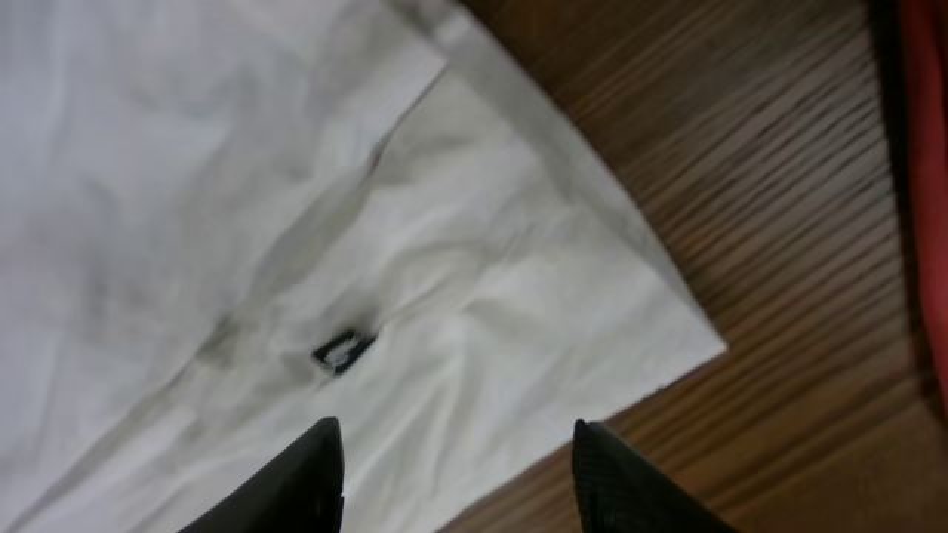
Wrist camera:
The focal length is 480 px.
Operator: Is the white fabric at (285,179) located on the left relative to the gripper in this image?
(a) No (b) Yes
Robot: b
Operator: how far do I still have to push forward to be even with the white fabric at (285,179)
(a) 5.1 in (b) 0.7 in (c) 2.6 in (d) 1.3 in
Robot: c
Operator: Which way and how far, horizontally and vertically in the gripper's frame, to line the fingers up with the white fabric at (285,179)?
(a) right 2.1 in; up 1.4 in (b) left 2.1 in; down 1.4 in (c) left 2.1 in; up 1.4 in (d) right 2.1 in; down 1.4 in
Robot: c
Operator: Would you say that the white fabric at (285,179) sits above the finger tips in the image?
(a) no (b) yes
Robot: b
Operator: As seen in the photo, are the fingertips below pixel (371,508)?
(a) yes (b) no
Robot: b
